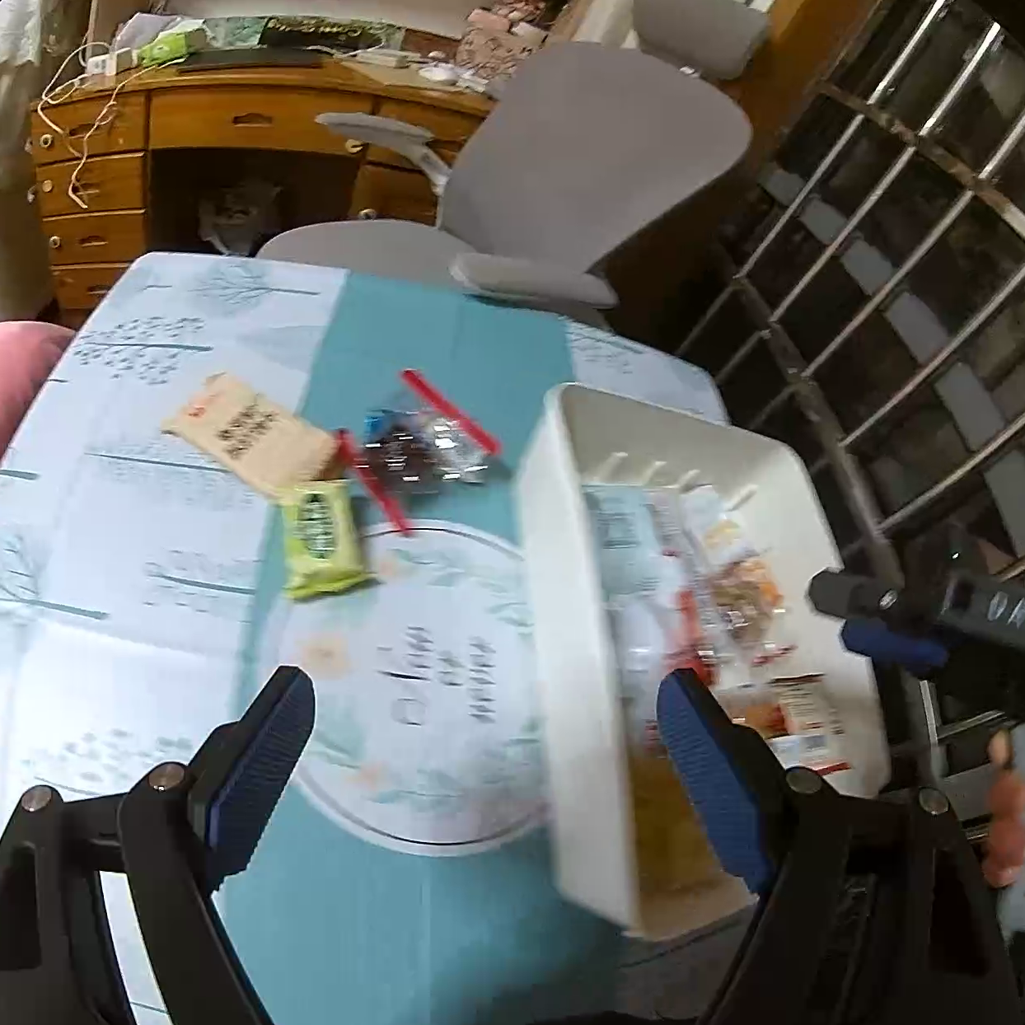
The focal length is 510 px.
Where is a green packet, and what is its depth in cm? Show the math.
Position in the image: (325, 559)
Endpoints: (308, 483), (330, 593)
Apparent size = sqrt((330 - 308)^2 + (593 - 483)^2) = 112 px
Real size: about 6.6 cm
Distance from the camera = focal length * real size / apparent size = 510 * 6.6 / 112 = 30.1 cm
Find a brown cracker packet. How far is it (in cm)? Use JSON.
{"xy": [237, 426], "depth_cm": 30.8}
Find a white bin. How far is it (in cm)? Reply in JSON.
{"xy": [586, 426], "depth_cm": 34.9}
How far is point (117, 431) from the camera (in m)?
0.290
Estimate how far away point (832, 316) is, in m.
0.505
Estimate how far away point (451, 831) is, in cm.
24.7
